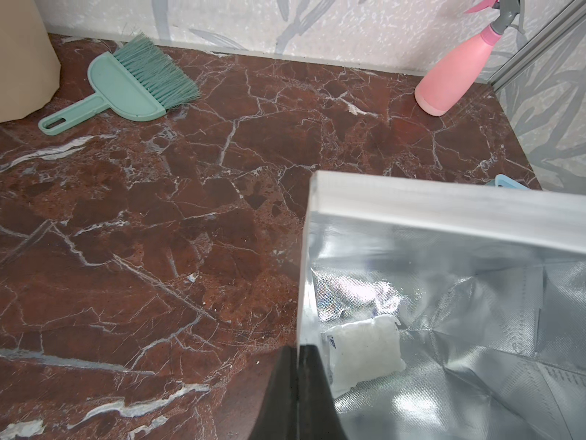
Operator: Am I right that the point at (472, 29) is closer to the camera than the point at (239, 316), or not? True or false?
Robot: False.
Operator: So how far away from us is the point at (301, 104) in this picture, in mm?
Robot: 443 mm.
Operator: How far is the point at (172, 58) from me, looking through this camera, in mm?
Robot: 405 mm.
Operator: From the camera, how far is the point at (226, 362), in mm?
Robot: 286 mm.
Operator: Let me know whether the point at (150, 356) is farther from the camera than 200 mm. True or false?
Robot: True.
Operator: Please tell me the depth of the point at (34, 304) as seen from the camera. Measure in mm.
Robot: 262 mm.
